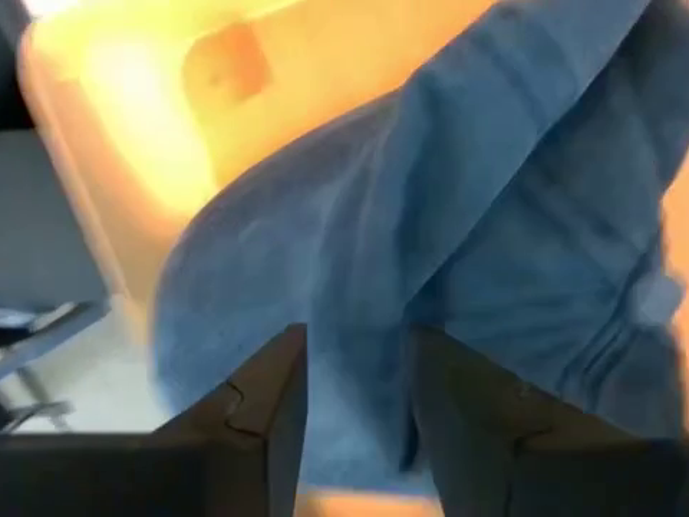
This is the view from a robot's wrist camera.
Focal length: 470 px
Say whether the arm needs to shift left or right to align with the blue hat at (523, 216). right
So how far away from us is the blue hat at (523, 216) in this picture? around 12.4 centimeters
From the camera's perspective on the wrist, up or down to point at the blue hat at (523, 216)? up
